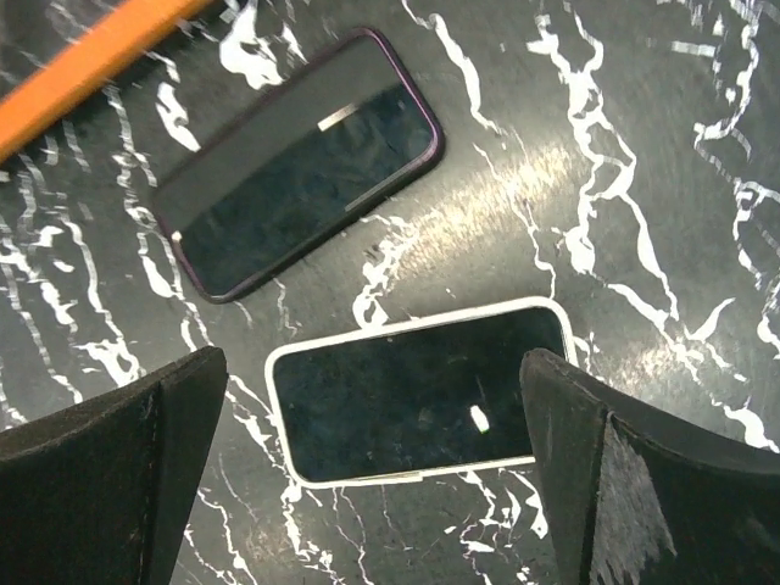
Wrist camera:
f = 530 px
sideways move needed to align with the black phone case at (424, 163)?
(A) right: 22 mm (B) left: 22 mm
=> A
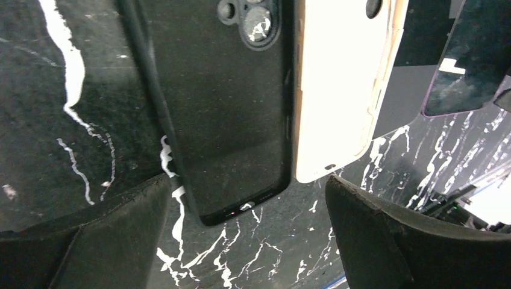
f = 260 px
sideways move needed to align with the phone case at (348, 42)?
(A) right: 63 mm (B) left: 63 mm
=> A
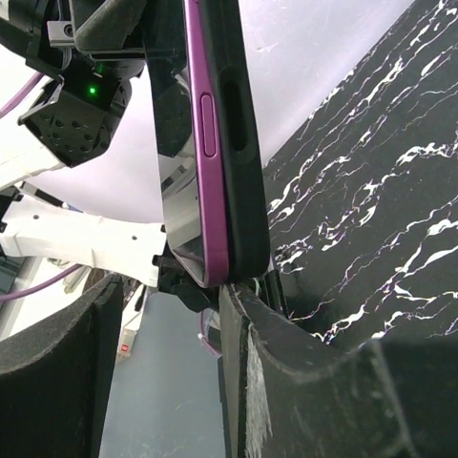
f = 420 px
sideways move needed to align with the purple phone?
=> Right: 7 mm.
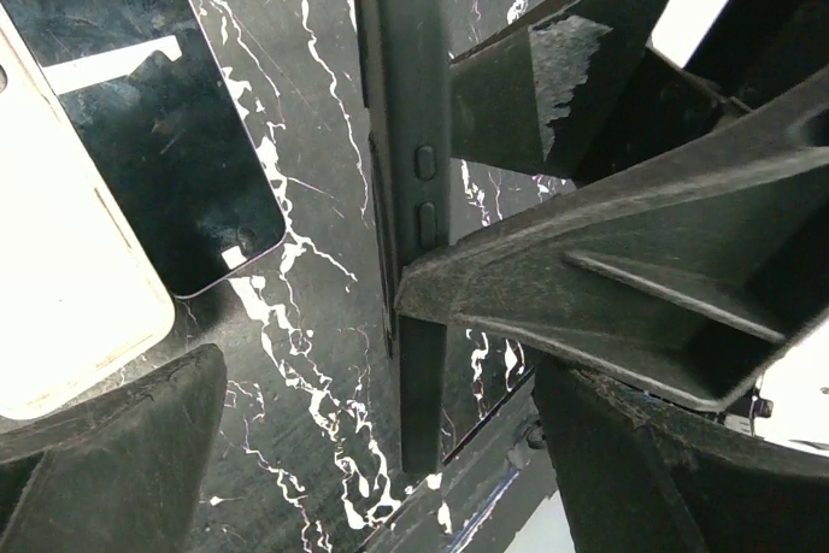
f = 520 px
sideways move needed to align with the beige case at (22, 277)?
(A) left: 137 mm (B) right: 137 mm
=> A
